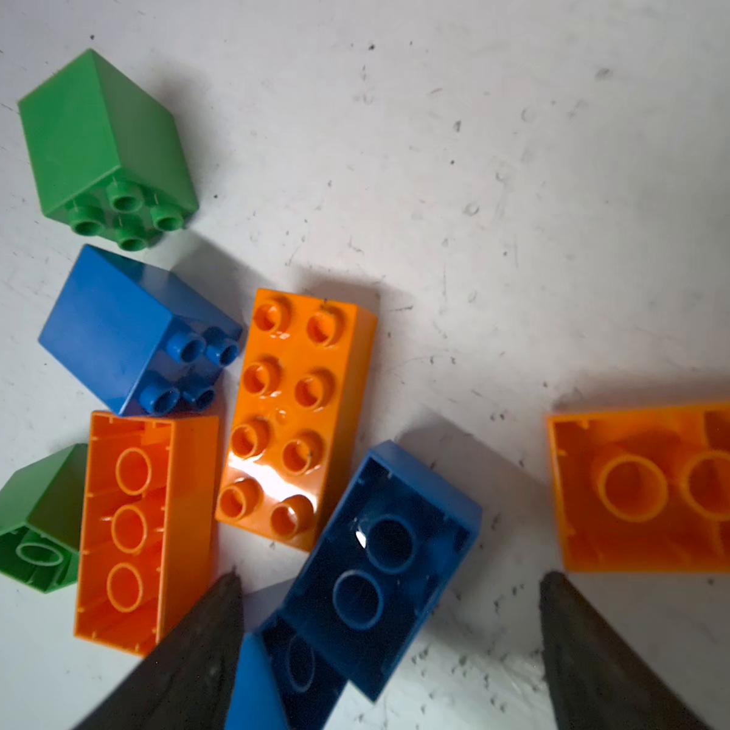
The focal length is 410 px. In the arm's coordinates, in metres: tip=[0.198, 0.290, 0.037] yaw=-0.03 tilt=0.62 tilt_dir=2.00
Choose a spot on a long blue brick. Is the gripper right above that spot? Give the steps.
Long blue brick: at (379, 555)
Where the gripper would land: (394, 582)
Gap right in the image ≈ -0.004 m
Gap up in the image ≈ 0.005 m
Image right, in the arm's axes = (cos(yaw), sin(yaw)) = (cos(-0.03), sin(-0.03)) = (1.000, -0.030)
Image up, in the arm's axes = (-sin(yaw), cos(yaw)) = (0.030, 1.000)
Move = gap right × image right + gap up × image up = -0.004 × (1.000, -0.030) + 0.005 × (0.030, 1.000) = (-0.004, 0.005) m
New position = tip + move = (0.198, 0.290) + (-0.004, 0.005) = (0.194, 0.295) m
Length of the move = √((-0.004)² + 0.005²) = 0.006 m
Lined up (within 0.02 m)? 0.006 < 0.02, so yes
